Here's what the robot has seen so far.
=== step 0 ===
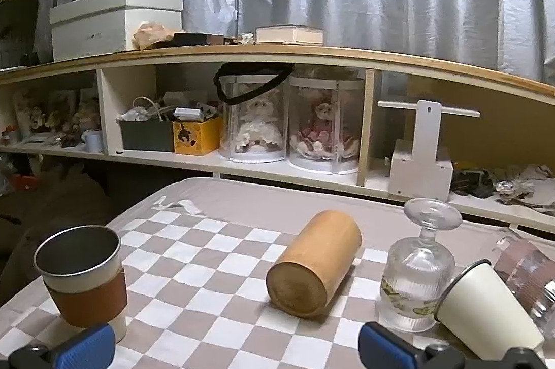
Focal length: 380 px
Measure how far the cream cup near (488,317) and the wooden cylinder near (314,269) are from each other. 17.4 centimeters
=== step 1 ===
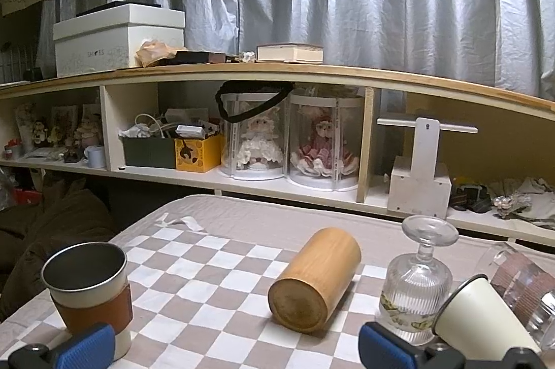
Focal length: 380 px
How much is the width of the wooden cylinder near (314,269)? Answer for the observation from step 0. 6.6 centimeters
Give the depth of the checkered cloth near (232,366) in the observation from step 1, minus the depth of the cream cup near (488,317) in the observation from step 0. 6.3 centimeters
